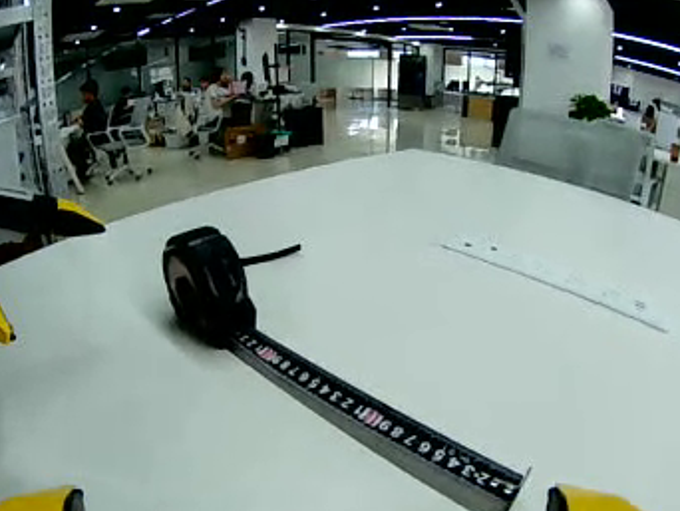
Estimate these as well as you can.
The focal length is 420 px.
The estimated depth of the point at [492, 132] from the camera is 522.5 centimeters.
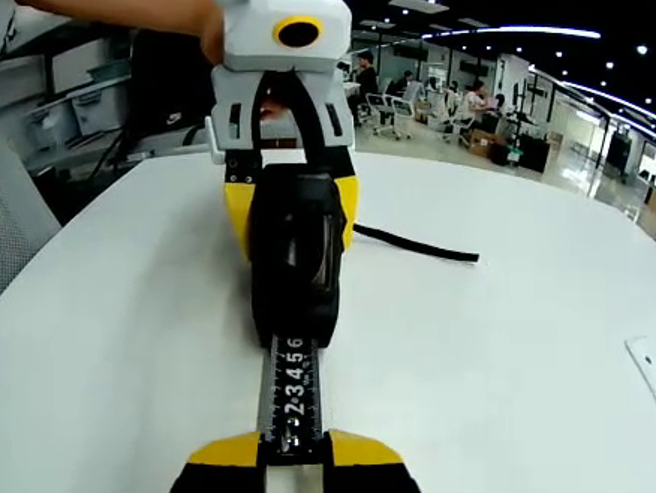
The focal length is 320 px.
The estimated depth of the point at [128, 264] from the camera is 22.3 centimeters.
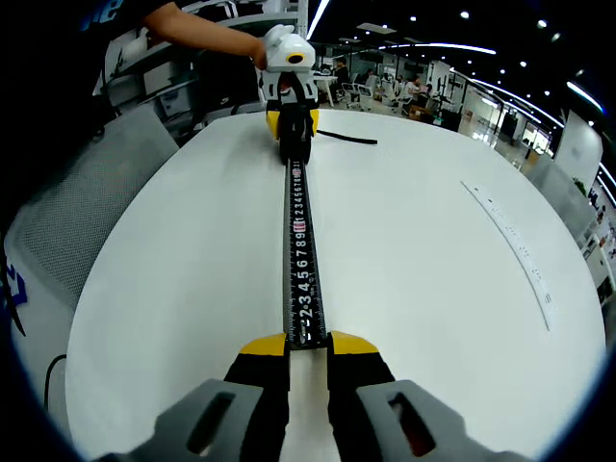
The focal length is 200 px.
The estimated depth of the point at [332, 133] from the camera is 36.8 centimeters.
